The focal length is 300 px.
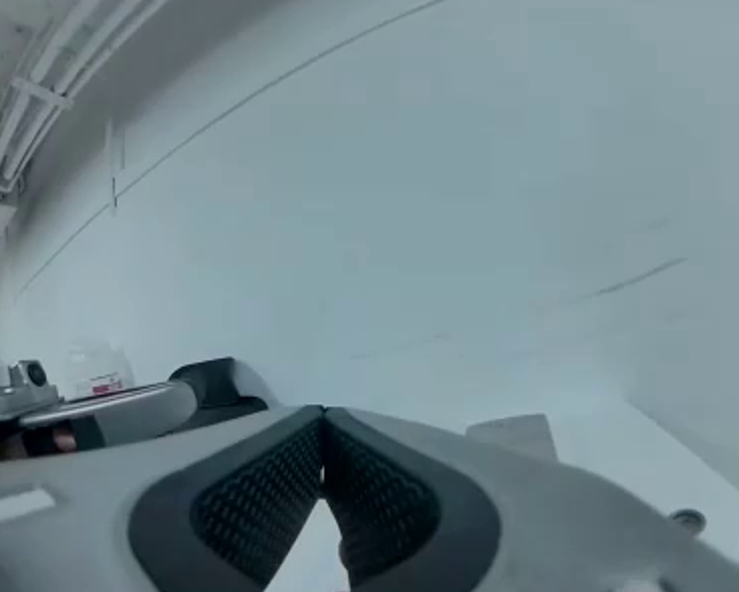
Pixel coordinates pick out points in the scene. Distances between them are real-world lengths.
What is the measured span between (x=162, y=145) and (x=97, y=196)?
70.6 cm

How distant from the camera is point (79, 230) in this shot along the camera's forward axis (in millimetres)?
1482

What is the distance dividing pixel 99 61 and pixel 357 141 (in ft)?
4.846

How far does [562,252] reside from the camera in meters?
0.774

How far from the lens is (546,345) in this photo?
806 millimetres

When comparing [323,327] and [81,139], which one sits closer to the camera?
[323,327]

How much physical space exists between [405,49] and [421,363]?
1.025 meters

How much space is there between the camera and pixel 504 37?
74.2cm

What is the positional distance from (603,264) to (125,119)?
2351 millimetres

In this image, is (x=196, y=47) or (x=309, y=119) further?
(x=196, y=47)

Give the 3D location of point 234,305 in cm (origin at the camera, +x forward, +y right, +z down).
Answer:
(110.7, -51.8, 4.2)

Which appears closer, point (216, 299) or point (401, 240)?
point (401, 240)

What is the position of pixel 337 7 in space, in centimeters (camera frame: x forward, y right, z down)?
(88.5, -9.4, -112.7)

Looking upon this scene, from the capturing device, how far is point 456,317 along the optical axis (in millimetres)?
875

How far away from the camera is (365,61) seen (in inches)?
34.57

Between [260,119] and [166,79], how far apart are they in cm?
82.2

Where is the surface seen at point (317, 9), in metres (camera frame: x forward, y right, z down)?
(0.909, -0.180, -1.157)

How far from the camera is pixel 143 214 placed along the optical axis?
1253mm

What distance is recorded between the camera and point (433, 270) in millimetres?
882

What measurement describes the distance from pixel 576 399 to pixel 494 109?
2.842 ft

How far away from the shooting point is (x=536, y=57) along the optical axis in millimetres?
725
